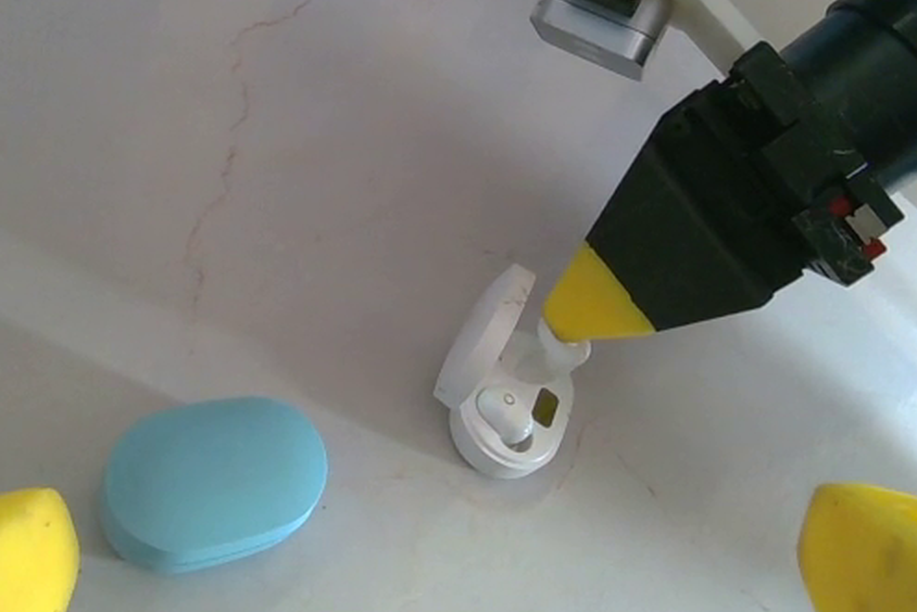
How much more forward travel do the fingers need to be level with the white earbud @ (499,403)? Tell me briefly. Answer: 134 millimetres or so.
Measured only along the gripper's pointing direction, how far away from the fingertips is the blue charging case @ (210,481)? Tell me briefly. Answer: Still 74 millimetres.
Which side would I find the white earbud @ (499,403) on relative to my fingers, left or right? Tell me briefly. Answer: Right, no doubt.
